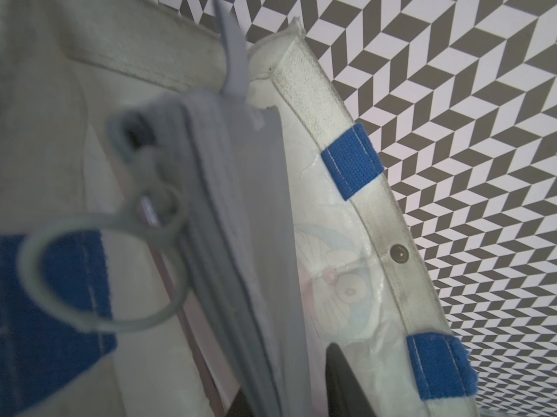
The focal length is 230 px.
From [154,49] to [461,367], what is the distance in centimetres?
23.7

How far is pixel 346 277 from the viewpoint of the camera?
19.2 cm

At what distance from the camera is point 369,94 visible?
260 mm

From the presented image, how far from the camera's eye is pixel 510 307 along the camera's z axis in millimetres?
359

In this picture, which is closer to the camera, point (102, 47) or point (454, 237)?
point (102, 47)

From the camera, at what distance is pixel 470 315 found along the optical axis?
401 mm

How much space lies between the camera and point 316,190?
180 mm

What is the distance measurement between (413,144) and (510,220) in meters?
0.155

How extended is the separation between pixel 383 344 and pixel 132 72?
21.6 centimetres

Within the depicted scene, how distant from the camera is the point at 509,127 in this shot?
23.2 centimetres

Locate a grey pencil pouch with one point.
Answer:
[235,216]

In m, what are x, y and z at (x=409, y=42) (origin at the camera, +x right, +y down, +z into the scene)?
(0.123, -0.146, 0.223)

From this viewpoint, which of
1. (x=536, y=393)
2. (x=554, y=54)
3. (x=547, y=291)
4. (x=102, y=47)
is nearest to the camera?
(x=102, y=47)

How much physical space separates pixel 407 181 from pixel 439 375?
0.214 meters

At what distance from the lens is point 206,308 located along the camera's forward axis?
0.058m

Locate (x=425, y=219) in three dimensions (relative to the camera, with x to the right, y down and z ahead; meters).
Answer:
(0.208, 0.014, 0.327)

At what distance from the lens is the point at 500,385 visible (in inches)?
19.02

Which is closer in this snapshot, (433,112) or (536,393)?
(433,112)
